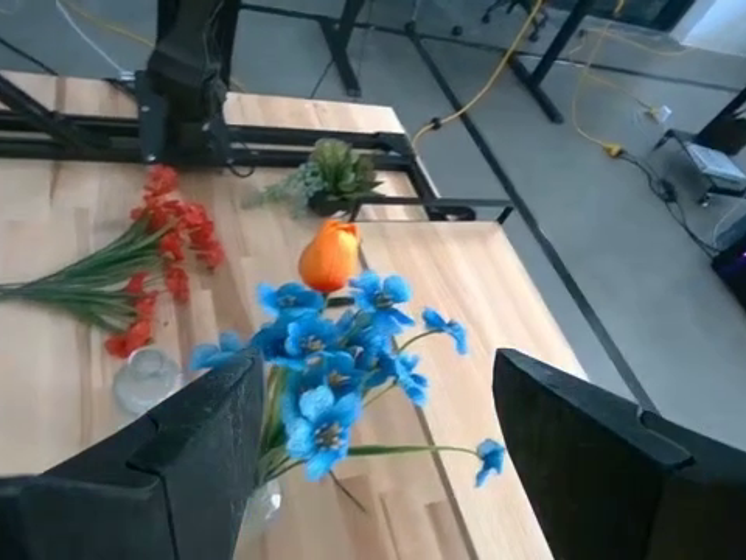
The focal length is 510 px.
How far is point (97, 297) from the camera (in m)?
0.55
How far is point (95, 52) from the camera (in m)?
2.25
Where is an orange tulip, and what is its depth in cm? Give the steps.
Pixel: (330, 255)
Edges: (329, 218), (329, 293)
Apparent span = 293 - 218 = 75 px
True span ≈ 4.3 cm
Distance from the camera = focal length * true span / apparent span = 510 * 4.3 / 75 = 29.2 cm
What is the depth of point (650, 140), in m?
3.33
